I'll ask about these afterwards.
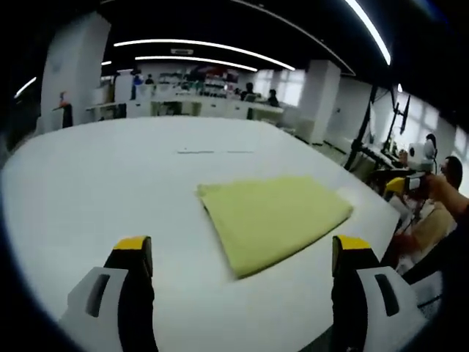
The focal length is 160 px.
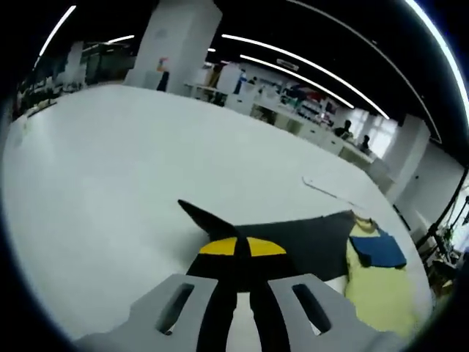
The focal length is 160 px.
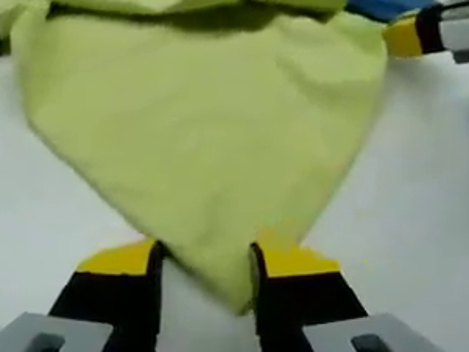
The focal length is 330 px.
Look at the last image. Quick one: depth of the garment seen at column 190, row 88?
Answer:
about 0.17 m
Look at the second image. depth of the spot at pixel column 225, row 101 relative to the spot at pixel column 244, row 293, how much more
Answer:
about 1.94 m
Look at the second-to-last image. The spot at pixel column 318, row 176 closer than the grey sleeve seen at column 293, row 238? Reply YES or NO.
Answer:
NO
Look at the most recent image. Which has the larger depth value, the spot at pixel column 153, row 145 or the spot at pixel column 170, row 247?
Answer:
the spot at pixel column 153, row 145
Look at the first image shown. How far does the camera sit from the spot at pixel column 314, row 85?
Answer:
about 3.71 m
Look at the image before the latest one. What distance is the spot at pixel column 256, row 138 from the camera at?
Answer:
about 0.61 m
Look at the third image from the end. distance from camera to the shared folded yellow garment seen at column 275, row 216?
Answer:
about 0.31 m
